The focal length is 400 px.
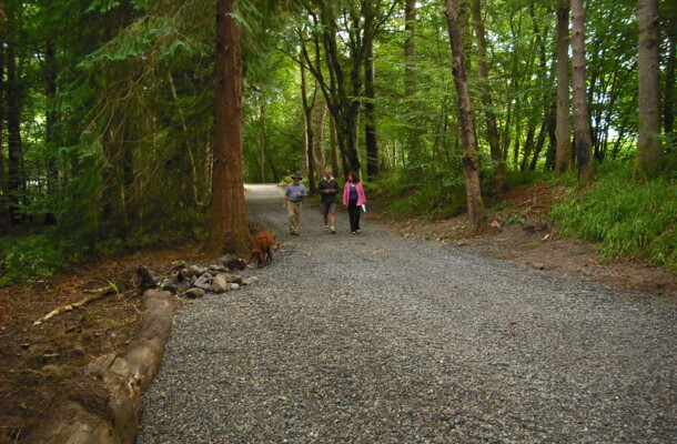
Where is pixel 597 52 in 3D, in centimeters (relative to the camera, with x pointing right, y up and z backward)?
(787, 514, -1224)

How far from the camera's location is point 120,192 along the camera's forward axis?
8906 mm

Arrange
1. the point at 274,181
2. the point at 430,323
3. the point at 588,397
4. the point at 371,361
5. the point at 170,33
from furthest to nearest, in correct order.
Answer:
the point at 274,181 → the point at 170,33 → the point at 430,323 → the point at 371,361 → the point at 588,397

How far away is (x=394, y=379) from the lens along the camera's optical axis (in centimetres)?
340

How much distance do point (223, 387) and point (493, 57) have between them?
15.4 m

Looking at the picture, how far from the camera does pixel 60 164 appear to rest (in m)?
7.39

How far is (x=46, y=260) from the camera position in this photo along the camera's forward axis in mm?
8031

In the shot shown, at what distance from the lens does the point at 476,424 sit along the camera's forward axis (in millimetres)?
2754

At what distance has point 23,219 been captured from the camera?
51.2ft

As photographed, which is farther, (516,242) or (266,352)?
(516,242)

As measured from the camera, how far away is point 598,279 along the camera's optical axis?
623 centimetres

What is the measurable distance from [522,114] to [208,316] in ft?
44.2

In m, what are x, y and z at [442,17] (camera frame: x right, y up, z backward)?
(4.04, 7.98, -15.70)

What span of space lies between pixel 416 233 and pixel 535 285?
5864mm

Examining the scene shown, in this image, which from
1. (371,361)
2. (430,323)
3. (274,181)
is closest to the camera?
(371,361)

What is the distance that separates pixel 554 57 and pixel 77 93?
14324mm

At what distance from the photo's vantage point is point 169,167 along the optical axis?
9.36 m

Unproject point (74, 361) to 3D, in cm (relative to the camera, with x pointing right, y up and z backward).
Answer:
(-252, -133, -386)

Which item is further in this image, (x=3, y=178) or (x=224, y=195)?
(x=3, y=178)

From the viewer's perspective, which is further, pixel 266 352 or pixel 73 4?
pixel 73 4

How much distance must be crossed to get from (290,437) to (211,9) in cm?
870

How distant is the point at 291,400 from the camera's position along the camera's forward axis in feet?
10.4

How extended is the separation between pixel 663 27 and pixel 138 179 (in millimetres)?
12741
